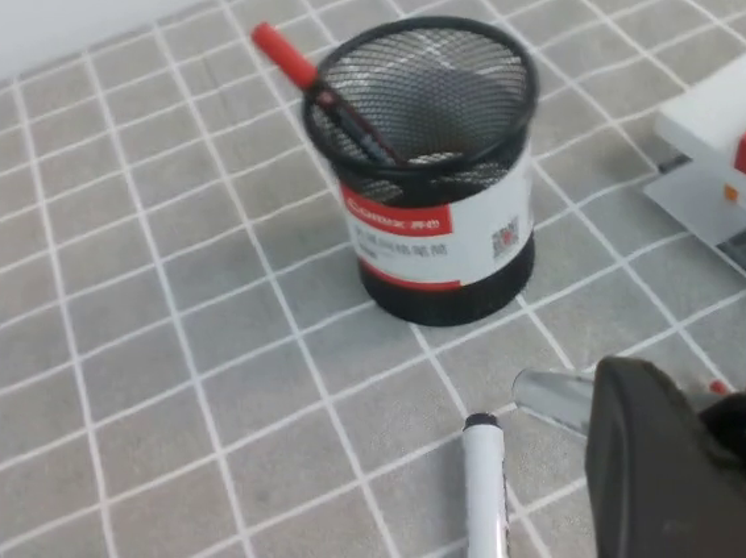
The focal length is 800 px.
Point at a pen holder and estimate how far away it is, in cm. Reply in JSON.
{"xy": [427, 177], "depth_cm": 28.5}
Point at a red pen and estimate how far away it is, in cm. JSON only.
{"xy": [293, 62], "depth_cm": 29.2}
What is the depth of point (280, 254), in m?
0.397
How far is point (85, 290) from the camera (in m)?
0.404
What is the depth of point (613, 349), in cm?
33.5
